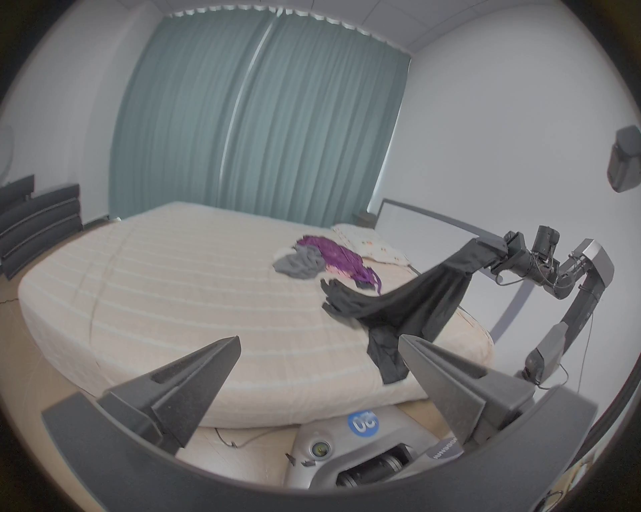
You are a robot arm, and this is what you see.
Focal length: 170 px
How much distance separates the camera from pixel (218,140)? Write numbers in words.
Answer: One hundred thirty-five centimetres.
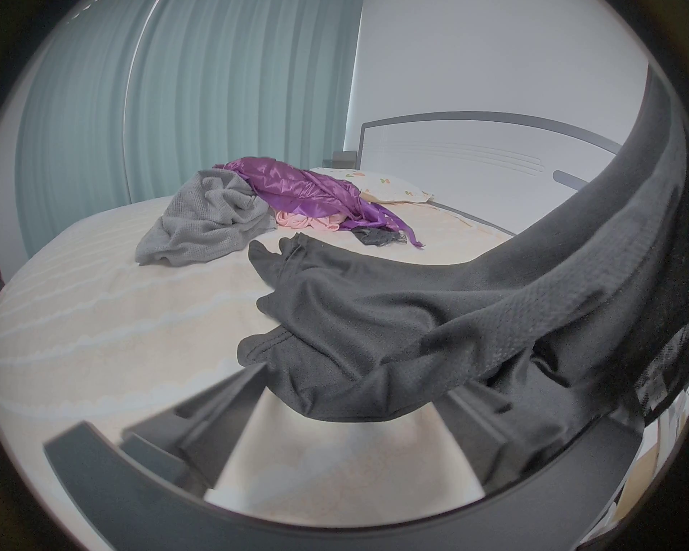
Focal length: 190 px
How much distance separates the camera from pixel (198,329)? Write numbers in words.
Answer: Thirteen centimetres.
